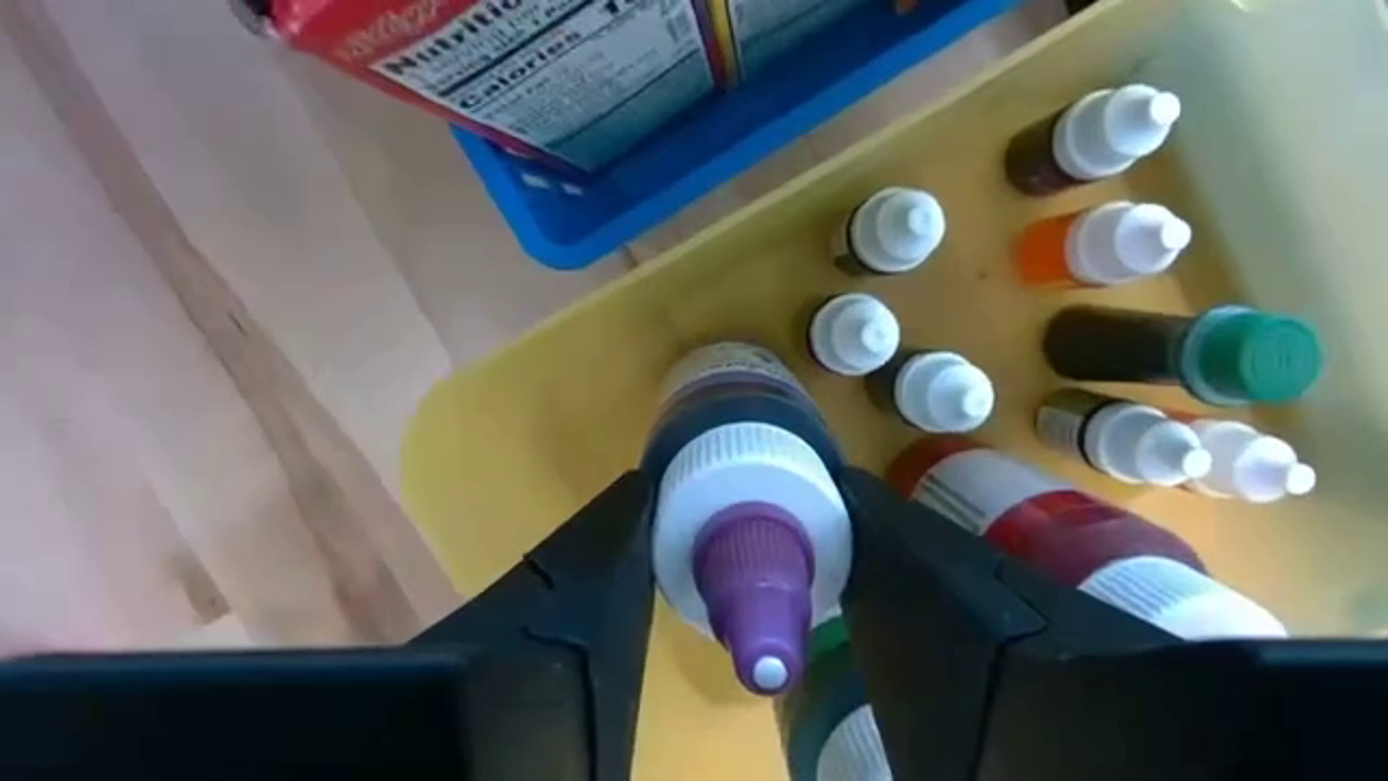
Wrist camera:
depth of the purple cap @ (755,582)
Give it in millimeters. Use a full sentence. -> Seen from the camera, the purple cap @ (755,582) lies at a depth of 77 mm.
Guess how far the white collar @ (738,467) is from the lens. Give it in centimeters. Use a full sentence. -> The range from the camera to the white collar @ (738,467) is 8.7 cm.
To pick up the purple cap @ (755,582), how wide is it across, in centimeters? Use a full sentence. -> Width-wise, the purple cap @ (755,582) comes in at 1.2 cm.
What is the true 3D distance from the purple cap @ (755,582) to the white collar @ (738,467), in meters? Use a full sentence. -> The real-world distance between the purple cap @ (755,582) and the white collar @ (738,467) is approximately 0.016 m.
